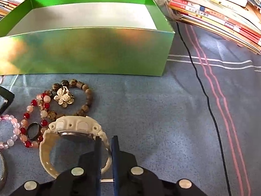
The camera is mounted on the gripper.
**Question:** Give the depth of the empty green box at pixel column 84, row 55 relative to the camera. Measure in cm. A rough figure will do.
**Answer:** 19 centimeters.

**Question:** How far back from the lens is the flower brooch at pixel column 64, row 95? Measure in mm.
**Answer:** 174 millimeters.

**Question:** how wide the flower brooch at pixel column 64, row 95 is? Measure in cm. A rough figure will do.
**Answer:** 2 centimeters.

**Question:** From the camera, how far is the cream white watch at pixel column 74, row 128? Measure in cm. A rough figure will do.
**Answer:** 12 centimeters.

